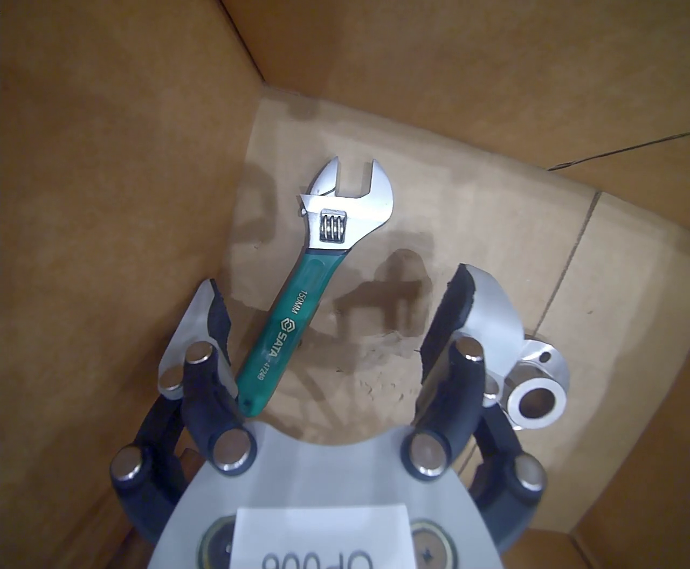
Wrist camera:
Along the camera's viewing axis, the spot at pixel (278, 372) is 0.13 m out.
Comparing the spot at pixel (532, 184) with the spot at pixel (239, 351), the nearer to the camera is the spot at pixel (532, 184).
Relative to the camera, the spot at pixel (554, 442) sits at a depth of 0.15 m.
